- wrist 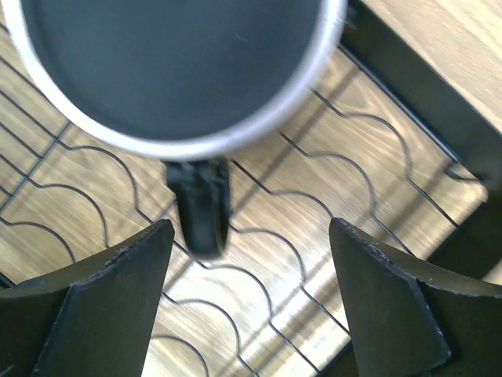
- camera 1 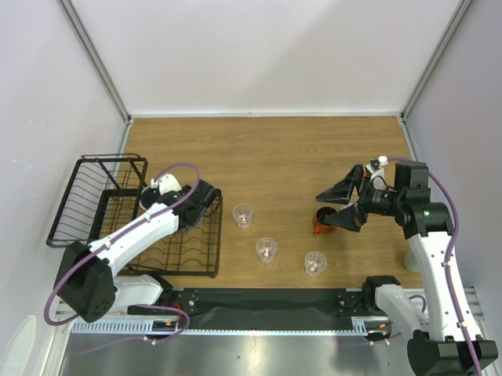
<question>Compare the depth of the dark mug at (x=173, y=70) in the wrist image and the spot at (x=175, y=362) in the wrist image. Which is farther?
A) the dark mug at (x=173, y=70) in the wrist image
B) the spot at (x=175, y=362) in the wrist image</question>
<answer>B) the spot at (x=175, y=362) in the wrist image</answer>
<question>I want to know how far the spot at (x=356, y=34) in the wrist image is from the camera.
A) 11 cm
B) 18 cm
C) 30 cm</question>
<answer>B) 18 cm</answer>
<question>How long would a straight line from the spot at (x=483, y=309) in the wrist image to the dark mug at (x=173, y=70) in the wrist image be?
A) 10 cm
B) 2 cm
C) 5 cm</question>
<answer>A) 10 cm</answer>
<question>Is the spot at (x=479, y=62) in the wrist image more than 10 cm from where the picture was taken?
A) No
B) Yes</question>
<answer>B) Yes</answer>
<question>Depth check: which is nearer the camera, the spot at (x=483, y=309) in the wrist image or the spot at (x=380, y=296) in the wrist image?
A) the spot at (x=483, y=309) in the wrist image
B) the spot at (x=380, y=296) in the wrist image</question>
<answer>A) the spot at (x=483, y=309) in the wrist image</answer>
